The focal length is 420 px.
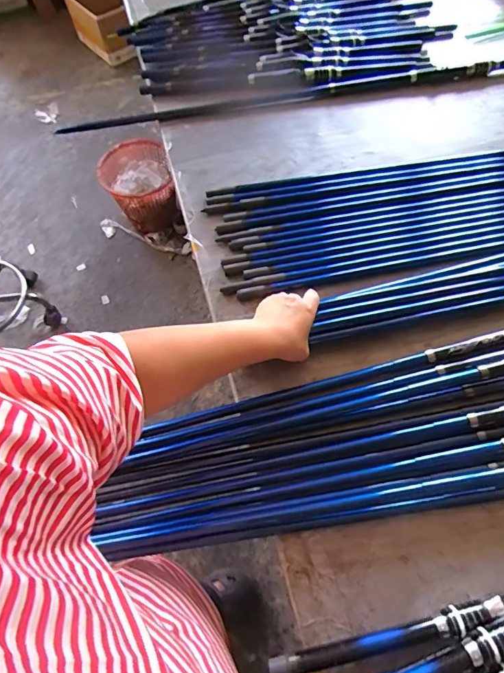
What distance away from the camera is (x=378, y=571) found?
478 millimetres

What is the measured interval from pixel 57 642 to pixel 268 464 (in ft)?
1.131

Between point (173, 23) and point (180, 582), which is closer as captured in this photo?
point (180, 582)

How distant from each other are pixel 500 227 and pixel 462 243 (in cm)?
7.2

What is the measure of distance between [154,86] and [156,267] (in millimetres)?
796

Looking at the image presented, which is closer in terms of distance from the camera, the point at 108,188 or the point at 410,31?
the point at 410,31

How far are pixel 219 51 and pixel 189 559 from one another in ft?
4.074

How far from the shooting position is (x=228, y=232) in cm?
67.7

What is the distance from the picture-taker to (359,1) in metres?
0.950

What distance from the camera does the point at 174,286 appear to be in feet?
5.161

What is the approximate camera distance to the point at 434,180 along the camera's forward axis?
0.733m

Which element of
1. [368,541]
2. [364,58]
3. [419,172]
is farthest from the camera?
[364,58]

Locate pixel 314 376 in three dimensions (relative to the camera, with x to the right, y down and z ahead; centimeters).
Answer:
(8.7, 5.5, 59.0)

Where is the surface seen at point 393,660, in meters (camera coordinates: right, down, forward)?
(0.142, 0.324, 0.434)

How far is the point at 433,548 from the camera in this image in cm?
48.5

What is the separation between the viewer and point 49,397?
27.6 cm

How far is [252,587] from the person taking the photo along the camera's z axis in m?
1.103

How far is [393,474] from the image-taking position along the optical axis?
51.6 cm

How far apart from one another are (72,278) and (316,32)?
110.6 centimetres

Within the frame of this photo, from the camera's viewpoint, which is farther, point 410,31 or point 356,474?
point 410,31

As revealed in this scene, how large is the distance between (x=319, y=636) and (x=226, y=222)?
1.822 ft

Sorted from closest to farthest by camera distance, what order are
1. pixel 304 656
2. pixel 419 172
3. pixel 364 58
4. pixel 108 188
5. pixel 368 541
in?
pixel 304 656 → pixel 368 541 → pixel 419 172 → pixel 364 58 → pixel 108 188

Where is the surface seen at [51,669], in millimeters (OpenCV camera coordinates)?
(-86, 143, 189)
